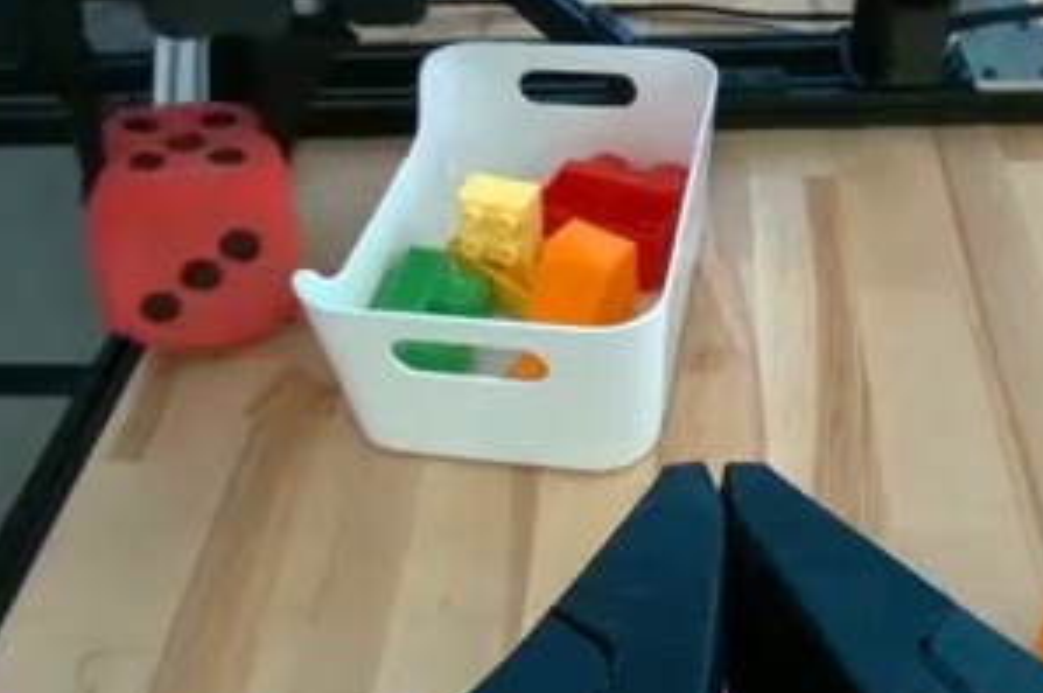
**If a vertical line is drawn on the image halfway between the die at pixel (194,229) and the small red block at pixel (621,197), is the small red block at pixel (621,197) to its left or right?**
right

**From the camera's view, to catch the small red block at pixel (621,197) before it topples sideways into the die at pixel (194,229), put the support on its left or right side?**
left

